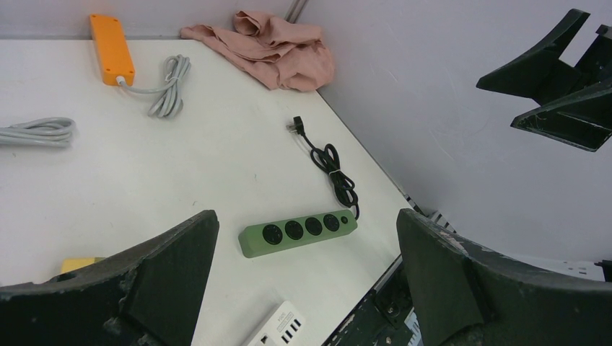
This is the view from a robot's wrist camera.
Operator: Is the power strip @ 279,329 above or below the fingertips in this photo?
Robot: below
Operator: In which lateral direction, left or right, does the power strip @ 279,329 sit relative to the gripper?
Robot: left
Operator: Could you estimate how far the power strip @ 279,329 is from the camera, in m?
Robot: 0.445 m
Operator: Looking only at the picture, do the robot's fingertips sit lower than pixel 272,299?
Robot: no
